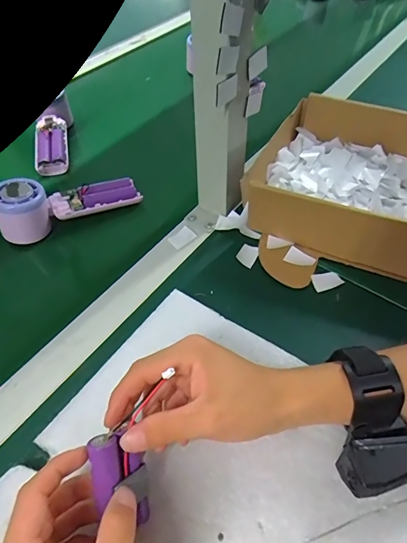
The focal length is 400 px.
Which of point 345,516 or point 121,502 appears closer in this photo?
point 121,502

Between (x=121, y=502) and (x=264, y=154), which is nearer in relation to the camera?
(x=121, y=502)

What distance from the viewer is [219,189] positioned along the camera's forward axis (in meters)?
0.452

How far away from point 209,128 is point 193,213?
0.110m

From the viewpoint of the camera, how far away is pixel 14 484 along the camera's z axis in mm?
287

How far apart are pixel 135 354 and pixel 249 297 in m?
0.126

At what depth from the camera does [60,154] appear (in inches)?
21.37

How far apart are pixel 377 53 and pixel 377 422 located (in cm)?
109.3

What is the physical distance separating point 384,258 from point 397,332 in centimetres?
7.5

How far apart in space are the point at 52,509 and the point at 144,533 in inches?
2.60

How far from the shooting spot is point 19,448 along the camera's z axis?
31.0 centimetres

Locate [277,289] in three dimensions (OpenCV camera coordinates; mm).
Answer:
(75, 18, 405)

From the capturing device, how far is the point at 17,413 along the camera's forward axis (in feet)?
1.068

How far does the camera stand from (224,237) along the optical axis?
0.454 meters

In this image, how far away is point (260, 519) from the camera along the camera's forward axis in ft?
0.886

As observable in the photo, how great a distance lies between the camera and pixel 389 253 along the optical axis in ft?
1.282

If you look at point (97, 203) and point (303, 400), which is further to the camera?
point (97, 203)

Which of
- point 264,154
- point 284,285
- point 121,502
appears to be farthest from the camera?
point 264,154

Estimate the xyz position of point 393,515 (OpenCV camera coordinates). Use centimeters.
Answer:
(12.9, 16.6, 27.0)

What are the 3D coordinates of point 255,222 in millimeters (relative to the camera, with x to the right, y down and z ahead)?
(57, -55, 443)

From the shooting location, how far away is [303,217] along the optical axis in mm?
402

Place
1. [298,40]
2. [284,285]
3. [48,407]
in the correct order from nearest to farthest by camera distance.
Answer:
[48,407] → [284,285] → [298,40]

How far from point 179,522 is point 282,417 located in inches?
4.01
